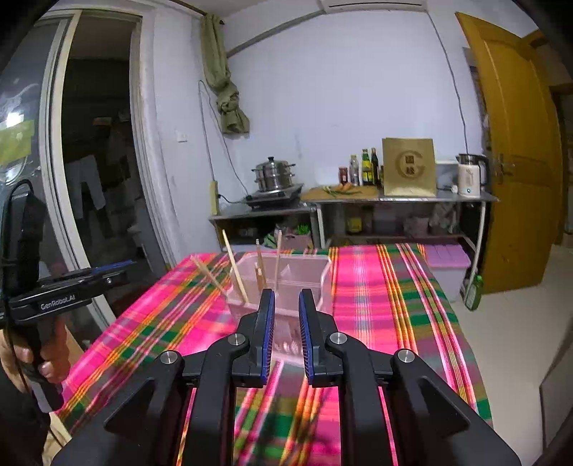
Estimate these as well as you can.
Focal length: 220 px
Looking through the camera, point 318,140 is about 5 feet away.
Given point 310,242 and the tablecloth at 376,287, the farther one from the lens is point 310,242.
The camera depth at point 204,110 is 4 feet.
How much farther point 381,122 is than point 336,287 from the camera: 3 feet.
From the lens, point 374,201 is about 3 feet away.
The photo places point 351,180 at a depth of 5 feet.
